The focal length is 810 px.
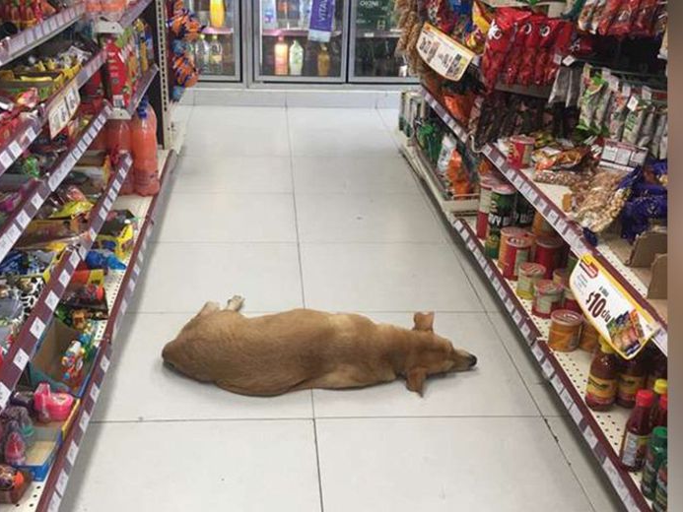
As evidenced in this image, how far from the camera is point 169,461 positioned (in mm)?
2521

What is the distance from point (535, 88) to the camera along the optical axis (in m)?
3.63

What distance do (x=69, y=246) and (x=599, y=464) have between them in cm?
187

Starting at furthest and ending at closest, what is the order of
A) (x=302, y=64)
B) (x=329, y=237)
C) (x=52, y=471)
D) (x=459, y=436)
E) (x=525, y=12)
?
(x=302, y=64), (x=329, y=237), (x=525, y=12), (x=459, y=436), (x=52, y=471)

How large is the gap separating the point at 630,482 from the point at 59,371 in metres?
1.79

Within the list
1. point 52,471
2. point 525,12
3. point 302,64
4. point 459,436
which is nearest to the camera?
point 52,471

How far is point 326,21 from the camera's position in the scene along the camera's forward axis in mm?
7289

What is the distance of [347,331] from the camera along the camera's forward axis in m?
2.92

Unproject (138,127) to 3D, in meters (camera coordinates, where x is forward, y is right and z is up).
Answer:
(4.25, -1.07, 0.68)

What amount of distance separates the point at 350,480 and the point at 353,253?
1.77 m

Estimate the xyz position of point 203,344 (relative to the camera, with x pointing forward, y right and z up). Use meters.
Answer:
(2.89, -0.49, -0.32)

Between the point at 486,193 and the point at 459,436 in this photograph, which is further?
the point at 486,193

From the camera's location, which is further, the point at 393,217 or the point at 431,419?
the point at 393,217

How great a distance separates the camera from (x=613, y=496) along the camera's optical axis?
248cm

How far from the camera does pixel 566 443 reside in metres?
2.73

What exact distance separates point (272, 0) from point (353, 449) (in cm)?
559

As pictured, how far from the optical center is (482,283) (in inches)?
153

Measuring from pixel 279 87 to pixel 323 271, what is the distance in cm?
377

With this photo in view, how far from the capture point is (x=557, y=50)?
10.6 feet

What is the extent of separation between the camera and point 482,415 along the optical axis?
9.38ft

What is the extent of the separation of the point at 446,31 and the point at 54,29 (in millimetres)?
2366

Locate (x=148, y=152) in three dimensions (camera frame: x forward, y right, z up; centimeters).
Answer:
(422, -101, 54)

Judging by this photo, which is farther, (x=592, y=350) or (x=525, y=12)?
(x=525, y=12)
